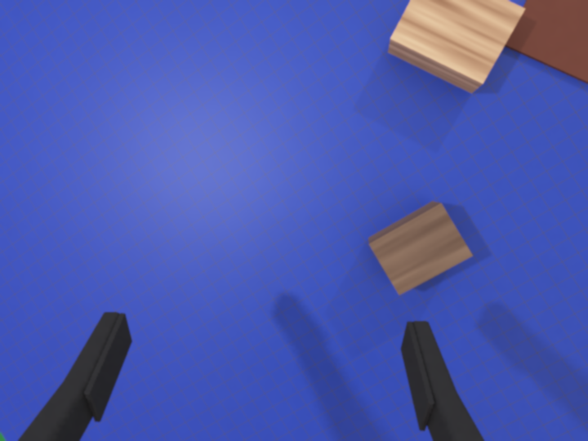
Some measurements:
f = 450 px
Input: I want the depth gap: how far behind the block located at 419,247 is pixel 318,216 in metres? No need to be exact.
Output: about 0.03 m
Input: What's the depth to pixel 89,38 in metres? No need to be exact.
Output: about 0.24 m
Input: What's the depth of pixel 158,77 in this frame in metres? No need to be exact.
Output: about 0.24 m
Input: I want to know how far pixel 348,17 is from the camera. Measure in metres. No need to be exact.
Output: about 0.22 m
